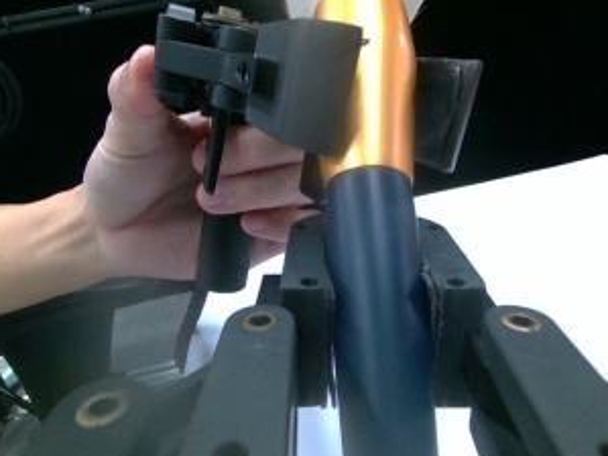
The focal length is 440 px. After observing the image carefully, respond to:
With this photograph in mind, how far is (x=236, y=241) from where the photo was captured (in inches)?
8.21

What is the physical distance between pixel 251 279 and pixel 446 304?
35.4 cm

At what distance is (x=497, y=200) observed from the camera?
0.474 m

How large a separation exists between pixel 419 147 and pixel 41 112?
1.154 meters

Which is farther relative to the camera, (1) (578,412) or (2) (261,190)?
(2) (261,190)

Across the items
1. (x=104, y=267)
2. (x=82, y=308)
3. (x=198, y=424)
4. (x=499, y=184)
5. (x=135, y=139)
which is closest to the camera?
(x=198, y=424)

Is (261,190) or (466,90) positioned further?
(261,190)

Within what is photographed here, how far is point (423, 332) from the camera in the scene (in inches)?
2.90

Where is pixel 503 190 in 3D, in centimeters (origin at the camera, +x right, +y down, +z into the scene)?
(23.0, -4.3, 49.8)

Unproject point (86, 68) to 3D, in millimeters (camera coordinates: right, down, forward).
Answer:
(-492, -363, 1018)

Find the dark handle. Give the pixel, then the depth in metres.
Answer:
(379, 326), 0.071 metres

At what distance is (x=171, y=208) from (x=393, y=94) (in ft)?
0.589

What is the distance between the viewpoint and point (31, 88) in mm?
1020

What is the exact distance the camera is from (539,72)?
3.081 ft

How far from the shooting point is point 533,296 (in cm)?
31.0

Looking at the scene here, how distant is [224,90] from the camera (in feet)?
0.380

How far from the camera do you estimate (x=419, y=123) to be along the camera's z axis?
0.106 m

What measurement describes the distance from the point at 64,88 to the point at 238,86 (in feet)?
3.610

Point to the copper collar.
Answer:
[373, 74]
